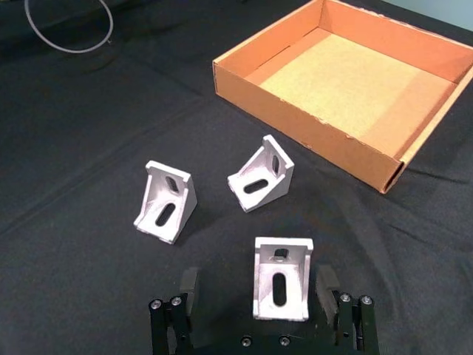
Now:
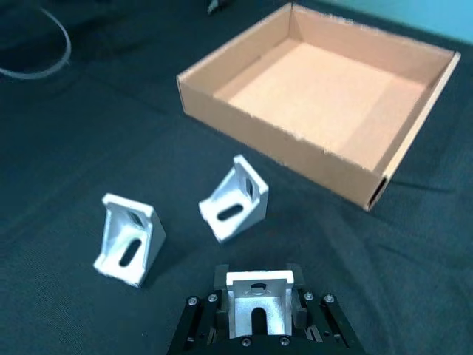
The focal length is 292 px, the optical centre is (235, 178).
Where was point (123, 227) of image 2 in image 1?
[160, 192]
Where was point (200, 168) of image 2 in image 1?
[229, 146]
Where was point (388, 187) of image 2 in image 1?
[404, 173]
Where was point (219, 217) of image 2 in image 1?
[245, 190]
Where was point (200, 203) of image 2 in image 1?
[229, 177]
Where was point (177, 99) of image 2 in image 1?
[210, 81]
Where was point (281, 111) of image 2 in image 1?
[308, 98]
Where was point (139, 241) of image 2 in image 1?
[173, 205]
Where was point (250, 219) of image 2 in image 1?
[274, 192]
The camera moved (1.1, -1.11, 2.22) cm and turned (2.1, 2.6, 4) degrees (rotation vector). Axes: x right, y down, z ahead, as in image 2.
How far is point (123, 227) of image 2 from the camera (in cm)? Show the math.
Same point in image 1: (160, 192)
Lens distortion: small
Corrected for the turn = (160, 192) rotated by (-2.1, -2.6, -4) degrees = (147, 209)
Disparity in x = 147 - 123 = 24 px
Pixels from centre = 147 - 235 = -88 px
Depth = (focal length * move right - pixels from centre * move ahead) / disparity = (292 * 1.1 - (-88) * 2.22) / 24 = (321.2 - (-195.36)) / 24 = 516.56 / 24 = 21.5 cm
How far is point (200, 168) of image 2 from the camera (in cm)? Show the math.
Same point in image 1: (229, 146)
Lens distortion: small
Corrected for the turn = (229, 146) rotated by (-2.1, -2.6, -4) degrees = (214, 158)
Disparity in x = 214 - 200 = 14 px
Pixels from centre = 214 - 235 = -21 px
Depth = (focal length * move right - pixels from centre * move ahead) / disparity = (292 * 1.1 - (-21) * 2.22) / 14 = (321.2 - (-46.62)) / 14 = 367.82 / 14 = 26.3 cm
